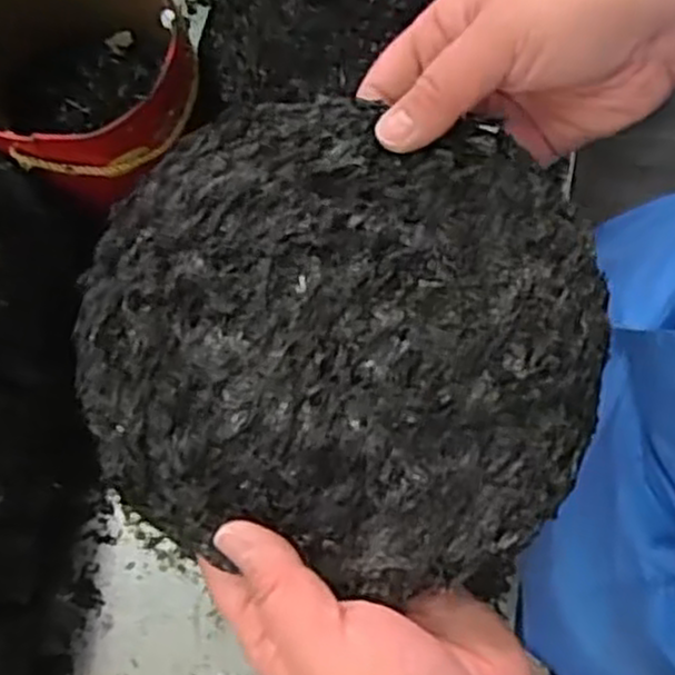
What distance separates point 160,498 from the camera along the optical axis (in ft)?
1.05

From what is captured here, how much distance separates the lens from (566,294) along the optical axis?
30.4 cm

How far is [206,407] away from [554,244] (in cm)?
14.2

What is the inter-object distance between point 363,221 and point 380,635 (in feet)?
0.49

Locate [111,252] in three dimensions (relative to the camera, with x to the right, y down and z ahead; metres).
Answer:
(-0.092, -0.034, 0.335)

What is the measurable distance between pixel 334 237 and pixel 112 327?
94 millimetres

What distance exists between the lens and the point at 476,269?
0.31 meters

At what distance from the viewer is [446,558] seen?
0.30 m

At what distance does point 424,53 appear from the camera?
1.124 ft

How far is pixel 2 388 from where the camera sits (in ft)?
1.64

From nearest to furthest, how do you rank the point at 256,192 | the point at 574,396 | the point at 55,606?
the point at 574,396 → the point at 256,192 → the point at 55,606

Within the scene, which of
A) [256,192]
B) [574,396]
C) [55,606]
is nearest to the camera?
[574,396]

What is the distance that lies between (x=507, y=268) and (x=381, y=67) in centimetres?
10.7

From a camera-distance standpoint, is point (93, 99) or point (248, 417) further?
point (93, 99)

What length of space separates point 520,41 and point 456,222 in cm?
6.9

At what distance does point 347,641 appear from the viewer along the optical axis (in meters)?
0.28

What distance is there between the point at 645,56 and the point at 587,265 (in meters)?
0.08

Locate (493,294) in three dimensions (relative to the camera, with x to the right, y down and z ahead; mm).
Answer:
(56, -16, 304)

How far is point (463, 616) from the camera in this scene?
0.32 m

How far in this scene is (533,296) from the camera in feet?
1.00

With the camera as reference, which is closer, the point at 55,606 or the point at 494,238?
the point at 494,238

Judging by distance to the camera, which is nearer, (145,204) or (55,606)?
(145,204)

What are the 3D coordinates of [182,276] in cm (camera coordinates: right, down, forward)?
(-6.1, -2.4, 32.5)
